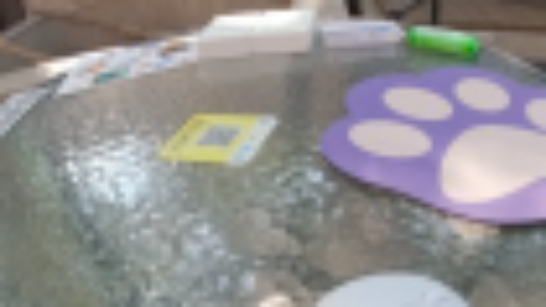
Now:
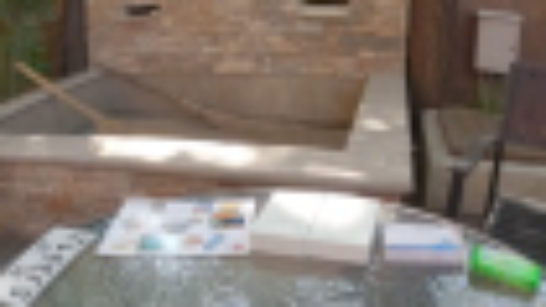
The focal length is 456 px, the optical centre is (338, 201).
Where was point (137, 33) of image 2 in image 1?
out of view
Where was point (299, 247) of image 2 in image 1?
[243, 46]
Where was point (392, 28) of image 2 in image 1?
out of view
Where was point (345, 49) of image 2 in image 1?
out of view
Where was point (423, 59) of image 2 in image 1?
out of view
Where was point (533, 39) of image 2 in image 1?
out of view
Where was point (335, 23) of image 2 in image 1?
out of view
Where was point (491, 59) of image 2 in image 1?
out of view
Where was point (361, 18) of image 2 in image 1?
out of view
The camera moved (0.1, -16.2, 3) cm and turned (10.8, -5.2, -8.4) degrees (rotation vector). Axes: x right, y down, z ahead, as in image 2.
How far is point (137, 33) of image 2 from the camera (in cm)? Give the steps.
Same point in image 1: out of view, so can't triangulate
Depth by eye: about 321.0 cm
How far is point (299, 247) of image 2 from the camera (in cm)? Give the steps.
Same point in image 1: (243, 46)
Lens distortion: too large to triangulate
Depth by eye: about 56.7 cm
